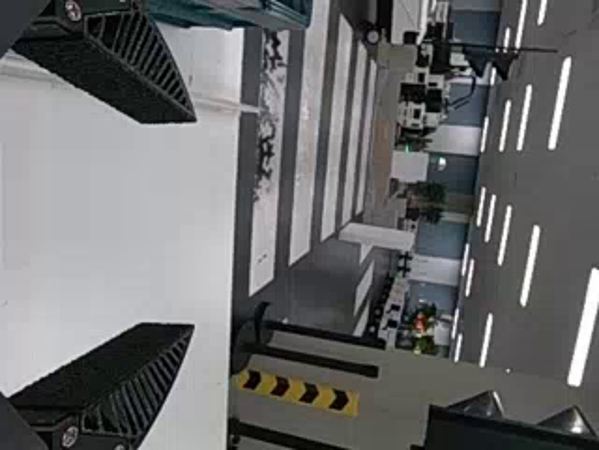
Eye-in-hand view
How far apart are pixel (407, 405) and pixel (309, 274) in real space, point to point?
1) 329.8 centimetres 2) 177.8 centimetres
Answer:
2) 177.8 centimetres
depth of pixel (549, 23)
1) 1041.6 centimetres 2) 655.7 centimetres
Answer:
2) 655.7 centimetres
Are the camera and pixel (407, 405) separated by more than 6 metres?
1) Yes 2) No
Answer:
2) No
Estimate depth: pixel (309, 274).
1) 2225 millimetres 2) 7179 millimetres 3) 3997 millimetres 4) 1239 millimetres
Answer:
3) 3997 millimetres
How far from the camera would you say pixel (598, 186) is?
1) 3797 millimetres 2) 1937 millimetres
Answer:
1) 3797 millimetres
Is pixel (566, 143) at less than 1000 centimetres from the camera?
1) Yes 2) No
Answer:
1) Yes
